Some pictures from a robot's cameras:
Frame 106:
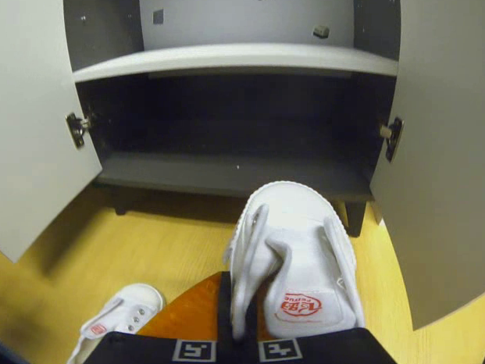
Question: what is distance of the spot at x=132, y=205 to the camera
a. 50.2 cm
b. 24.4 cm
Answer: a.

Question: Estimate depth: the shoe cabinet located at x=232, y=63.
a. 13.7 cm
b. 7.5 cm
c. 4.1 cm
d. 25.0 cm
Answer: d.

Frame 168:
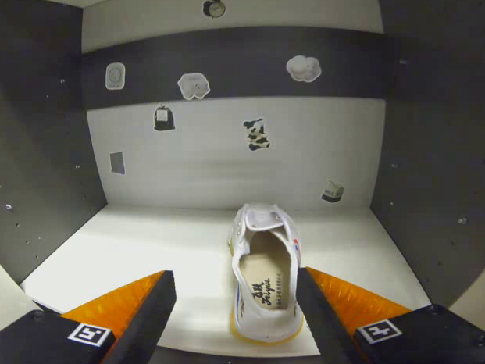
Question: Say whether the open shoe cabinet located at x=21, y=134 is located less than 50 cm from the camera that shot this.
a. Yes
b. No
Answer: a.

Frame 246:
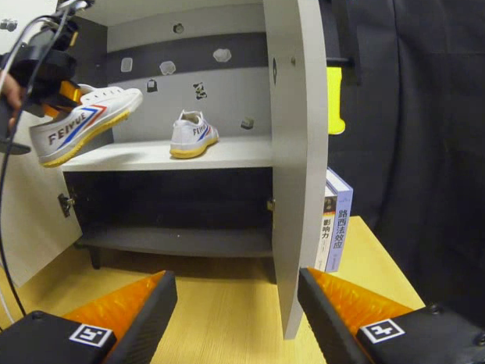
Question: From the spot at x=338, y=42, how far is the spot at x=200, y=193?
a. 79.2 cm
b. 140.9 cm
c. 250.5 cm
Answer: a.

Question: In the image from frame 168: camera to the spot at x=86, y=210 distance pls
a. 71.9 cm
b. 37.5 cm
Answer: b.

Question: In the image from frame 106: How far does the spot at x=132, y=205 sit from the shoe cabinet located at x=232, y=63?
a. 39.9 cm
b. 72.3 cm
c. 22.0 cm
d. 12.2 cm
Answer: a.

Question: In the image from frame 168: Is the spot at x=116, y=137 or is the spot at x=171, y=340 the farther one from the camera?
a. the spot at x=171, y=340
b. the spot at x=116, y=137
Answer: b.

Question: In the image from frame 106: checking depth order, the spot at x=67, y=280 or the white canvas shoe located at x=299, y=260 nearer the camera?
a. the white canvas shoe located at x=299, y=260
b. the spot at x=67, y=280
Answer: a.

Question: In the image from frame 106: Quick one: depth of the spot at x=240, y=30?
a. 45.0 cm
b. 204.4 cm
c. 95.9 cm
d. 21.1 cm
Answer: a.

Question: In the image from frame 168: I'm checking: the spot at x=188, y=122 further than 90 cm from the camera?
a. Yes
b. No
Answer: b.

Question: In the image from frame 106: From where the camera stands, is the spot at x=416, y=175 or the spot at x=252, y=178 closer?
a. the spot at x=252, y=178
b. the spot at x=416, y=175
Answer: b.

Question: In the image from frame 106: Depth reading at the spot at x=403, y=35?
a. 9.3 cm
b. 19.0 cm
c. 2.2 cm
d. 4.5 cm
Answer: b.

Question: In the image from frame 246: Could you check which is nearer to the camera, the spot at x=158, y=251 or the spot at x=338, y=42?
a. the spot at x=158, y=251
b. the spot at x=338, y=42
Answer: a.

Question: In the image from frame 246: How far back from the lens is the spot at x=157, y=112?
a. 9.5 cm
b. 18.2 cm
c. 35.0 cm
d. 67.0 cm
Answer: d.

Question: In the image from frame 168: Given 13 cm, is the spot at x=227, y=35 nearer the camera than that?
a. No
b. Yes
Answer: a.

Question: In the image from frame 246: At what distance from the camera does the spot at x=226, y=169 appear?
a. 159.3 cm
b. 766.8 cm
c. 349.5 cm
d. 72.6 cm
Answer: d.

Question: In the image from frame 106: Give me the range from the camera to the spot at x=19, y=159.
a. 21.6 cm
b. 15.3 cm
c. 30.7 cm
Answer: a.

